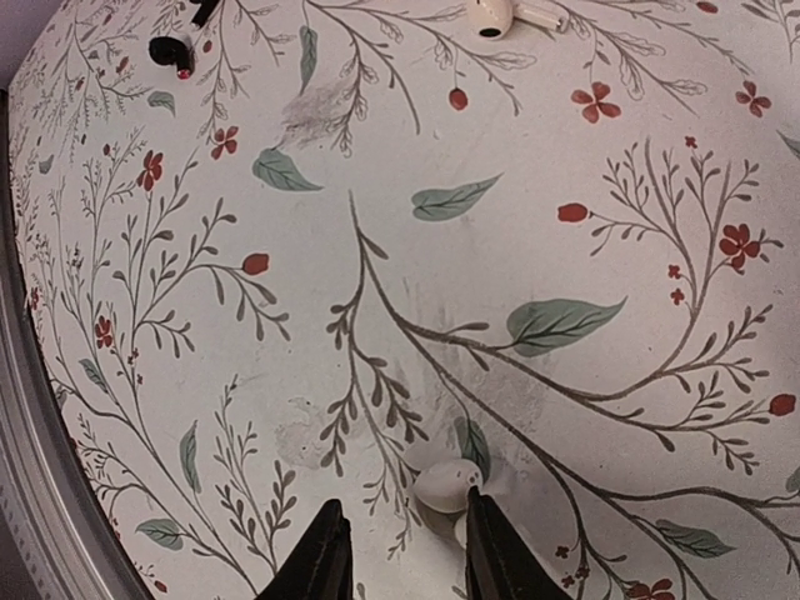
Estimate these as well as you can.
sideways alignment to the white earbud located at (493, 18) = 1.1 inches to the right
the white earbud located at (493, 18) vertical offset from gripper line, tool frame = 4.6 inches up
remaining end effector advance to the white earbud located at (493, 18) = 2.9 inches
